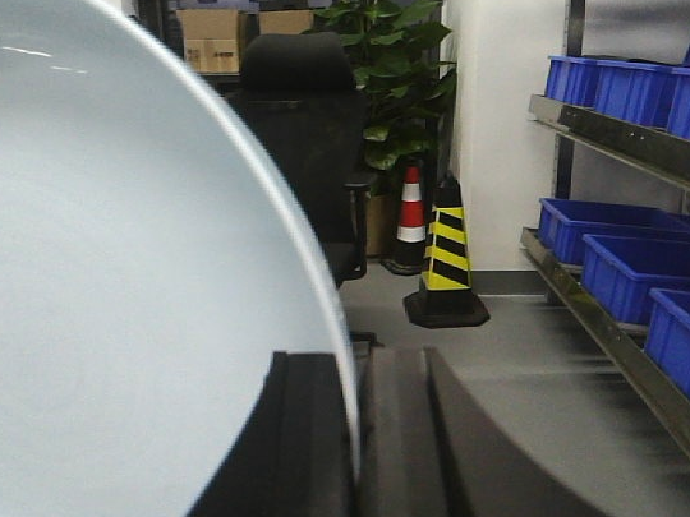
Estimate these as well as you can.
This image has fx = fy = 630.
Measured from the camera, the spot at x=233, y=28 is 300.8 centimeters away.
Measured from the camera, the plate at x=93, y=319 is 14.4 centimeters away.
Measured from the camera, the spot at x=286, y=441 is 8.6 centimeters away.
